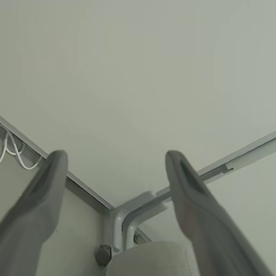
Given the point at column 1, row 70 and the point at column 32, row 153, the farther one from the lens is the point at column 32, row 153.
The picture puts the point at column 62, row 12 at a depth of 57.7 cm.
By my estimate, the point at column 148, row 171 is 87.4 cm from the camera.
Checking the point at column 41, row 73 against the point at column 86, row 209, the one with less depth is the point at column 41, row 73.
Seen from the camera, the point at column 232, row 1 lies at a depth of 59.3 cm.
